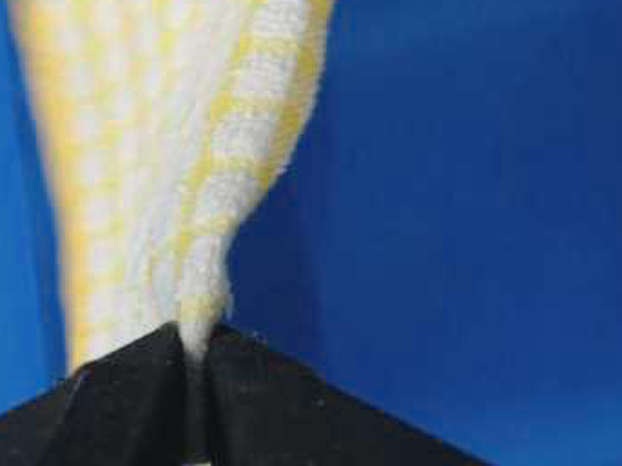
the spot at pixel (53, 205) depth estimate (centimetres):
30
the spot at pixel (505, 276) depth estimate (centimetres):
30
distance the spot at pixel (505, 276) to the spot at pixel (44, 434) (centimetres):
21
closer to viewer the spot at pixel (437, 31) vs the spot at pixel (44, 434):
spot at pixel (44, 434)
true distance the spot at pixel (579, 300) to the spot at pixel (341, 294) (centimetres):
6
